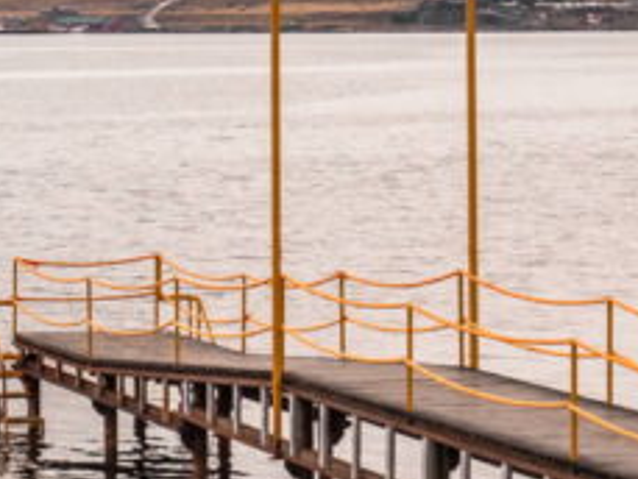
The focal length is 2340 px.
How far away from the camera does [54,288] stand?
2265 inches

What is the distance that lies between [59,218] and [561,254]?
20.1 metres

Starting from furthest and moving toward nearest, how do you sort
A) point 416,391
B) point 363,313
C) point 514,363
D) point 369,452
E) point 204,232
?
1. point 204,232
2. point 363,313
3. point 514,363
4. point 369,452
5. point 416,391

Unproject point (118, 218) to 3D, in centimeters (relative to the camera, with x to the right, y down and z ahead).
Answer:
(-674, -70, 7860)

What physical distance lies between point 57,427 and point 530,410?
44.6 feet

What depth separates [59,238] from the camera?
72806 millimetres

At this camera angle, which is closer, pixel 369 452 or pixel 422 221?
pixel 369 452

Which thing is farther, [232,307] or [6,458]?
[232,307]

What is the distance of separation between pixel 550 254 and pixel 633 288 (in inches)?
350

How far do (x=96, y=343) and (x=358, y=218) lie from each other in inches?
1696

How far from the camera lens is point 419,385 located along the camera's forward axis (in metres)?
29.0

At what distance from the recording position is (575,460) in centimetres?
2356

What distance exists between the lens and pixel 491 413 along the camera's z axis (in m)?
26.8

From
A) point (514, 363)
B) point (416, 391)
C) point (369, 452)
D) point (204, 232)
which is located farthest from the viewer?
point (204, 232)

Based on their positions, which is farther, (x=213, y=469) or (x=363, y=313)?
(x=363, y=313)

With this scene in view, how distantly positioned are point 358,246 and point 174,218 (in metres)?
10.7

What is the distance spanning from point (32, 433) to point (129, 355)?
3.67 metres

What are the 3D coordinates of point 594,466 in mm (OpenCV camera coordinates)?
(2704, 2232, 23382)

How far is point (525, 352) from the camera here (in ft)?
146

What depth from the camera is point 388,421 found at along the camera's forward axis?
2692 cm

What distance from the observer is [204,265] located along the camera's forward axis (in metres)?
64.5

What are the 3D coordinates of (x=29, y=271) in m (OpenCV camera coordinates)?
(-7.68, 0.86, 61.88)

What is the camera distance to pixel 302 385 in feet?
95.7
